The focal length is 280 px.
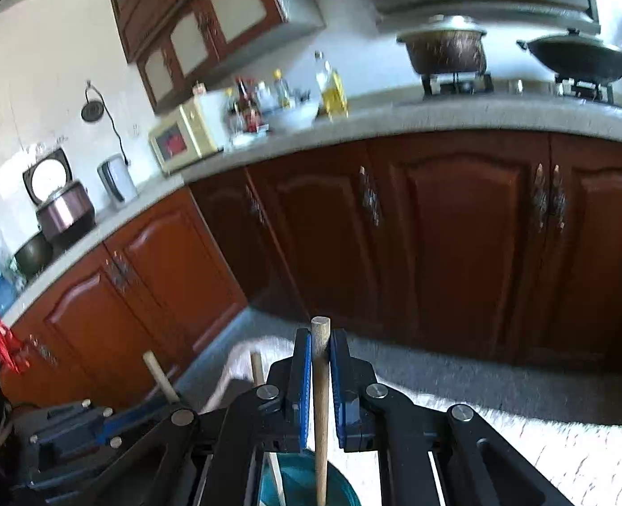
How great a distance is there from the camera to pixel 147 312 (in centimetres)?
93.8

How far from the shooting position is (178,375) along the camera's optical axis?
3.442 ft

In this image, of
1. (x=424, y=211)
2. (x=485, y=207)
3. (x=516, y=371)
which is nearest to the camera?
(x=485, y=207)

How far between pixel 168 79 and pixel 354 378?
1614mm

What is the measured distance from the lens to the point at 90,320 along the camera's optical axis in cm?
74.2

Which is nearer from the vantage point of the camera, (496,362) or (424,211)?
(424,211)

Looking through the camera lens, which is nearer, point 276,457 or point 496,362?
point 276,457

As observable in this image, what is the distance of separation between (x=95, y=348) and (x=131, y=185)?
709 mm

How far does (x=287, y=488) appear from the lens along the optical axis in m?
0.166

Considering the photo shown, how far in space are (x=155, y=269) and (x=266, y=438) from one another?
3.525ft

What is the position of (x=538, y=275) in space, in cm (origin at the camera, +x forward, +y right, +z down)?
(48.5, 53.8, 4.5)

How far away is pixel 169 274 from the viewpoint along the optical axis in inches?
39.86

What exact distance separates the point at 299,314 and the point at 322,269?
0.330m

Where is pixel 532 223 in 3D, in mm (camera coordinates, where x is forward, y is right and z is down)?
(441, 468, -71)

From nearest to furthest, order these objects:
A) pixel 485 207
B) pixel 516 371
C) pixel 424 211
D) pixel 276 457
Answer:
pixel 276 457, pixel 485 207, pixel 424 211, pixel 516 371

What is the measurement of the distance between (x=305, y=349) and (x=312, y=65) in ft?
4.147

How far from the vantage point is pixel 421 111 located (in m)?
0.446

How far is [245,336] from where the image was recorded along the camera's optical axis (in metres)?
1.262

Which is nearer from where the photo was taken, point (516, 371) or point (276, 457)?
point (276, 457)

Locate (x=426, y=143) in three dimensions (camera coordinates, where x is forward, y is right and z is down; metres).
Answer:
(0.496, 0.234, -0.227)

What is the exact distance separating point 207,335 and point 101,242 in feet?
2.138

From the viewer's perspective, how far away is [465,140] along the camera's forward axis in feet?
1.458

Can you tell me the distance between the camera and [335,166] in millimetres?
649
